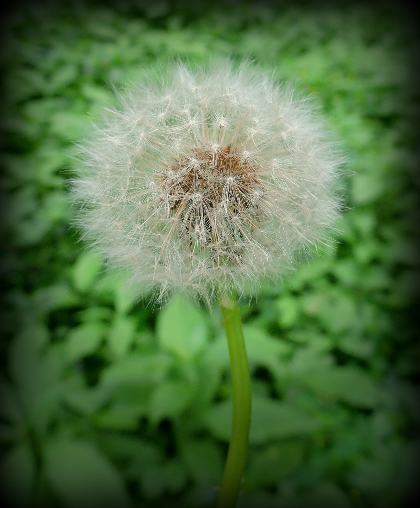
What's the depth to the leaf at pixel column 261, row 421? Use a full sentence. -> From the viewpoint of this photo, the leaf at pixel column 261, row 421 is 152 mm away.
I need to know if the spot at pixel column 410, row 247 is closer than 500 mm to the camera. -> yes
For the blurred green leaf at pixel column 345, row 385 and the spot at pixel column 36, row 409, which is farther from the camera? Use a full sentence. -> Comparing how far the blurred green leaf at pixel column 345, row 385 and the spot at pixel column 36, row 409 are from the camera, the farther is the blurred green leaf at pixel column 345, row 385.
